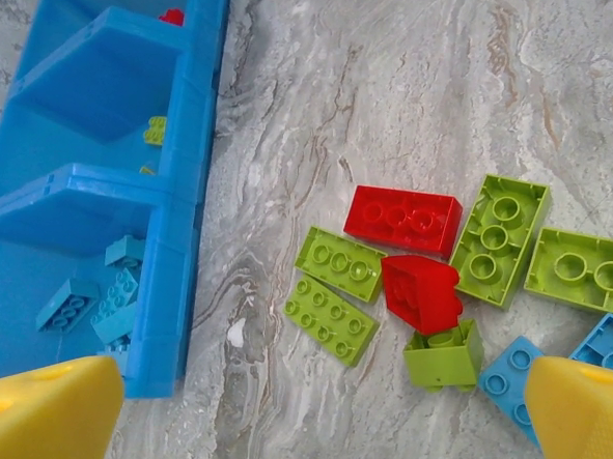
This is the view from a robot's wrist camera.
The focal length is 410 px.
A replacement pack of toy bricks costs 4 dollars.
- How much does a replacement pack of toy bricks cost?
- A replacement pack of toy bricks costs 4 dollars.
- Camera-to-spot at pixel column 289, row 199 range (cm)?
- Its depth is about 32.0 cm.
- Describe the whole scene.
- Red, green and blue toy bricks lie scattered on a grey marbled surface. On the left is a blue bin with compartments that hold a few more bricks. Two yellow gripper fingertips show at the bottom corners.
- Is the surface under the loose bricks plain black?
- No, it's grey with a marbled pattern.
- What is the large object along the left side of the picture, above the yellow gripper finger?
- A blue bin with compartments
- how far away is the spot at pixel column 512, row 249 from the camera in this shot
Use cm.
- The depth is 20.1 cm.
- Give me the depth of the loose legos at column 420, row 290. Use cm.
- Roughly 19.4 cm from the viewpoint.
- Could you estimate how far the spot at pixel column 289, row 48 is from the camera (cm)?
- Depth: 37.5 cm.
